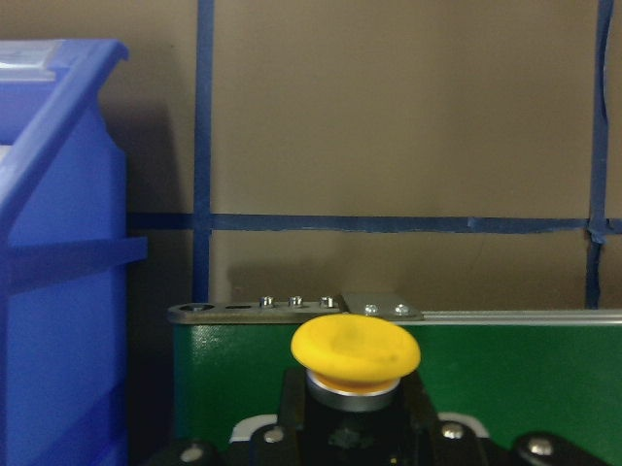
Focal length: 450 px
Looking at the image, how far left or right of the fingertips is the yellow button seen at (362,351)? Tell me briefly.
Estimate: 0.3 centimeters to the right.

Would you say the end effector should go up or down, in its camera view, to point directly at the yellow button seen at (362,351)? Tell me briefly.
Up in the wrist-cam view.

